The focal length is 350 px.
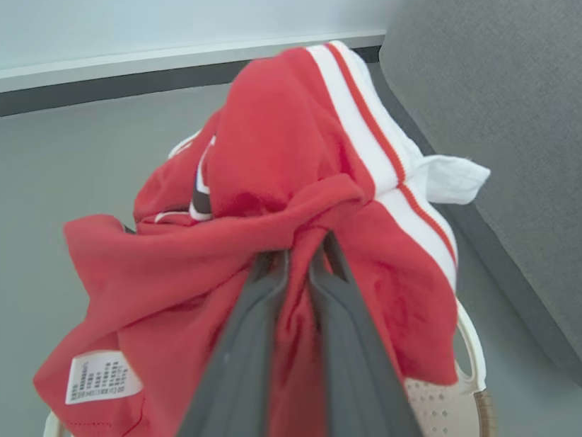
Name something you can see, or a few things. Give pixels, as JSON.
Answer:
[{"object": "small white label", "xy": [102, 376]}, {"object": "fabric", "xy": [281, 219]}]

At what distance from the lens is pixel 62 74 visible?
42.8 centimetres

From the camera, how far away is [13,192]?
410 mm

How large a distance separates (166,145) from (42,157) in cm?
15.6

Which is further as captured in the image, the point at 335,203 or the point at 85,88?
the point at 85,88

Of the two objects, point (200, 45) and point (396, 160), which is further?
point (200, 45)

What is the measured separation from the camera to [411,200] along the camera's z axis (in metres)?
0.124

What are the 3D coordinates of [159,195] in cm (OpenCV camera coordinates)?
(-5.4, -1.0, 14.1)

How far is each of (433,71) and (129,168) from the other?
0.406 metres

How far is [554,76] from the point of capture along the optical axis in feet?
0.969

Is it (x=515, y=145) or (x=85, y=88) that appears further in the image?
(x=85, y=88)

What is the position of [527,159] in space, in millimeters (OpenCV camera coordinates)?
(236, -59, 329)

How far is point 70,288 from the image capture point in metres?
0.376

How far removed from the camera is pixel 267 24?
19.71 inches

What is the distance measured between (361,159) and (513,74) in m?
0.305

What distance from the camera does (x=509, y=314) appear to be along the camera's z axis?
0.472 m

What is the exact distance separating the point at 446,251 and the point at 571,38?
0.303 m

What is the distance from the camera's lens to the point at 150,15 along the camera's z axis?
0.425m
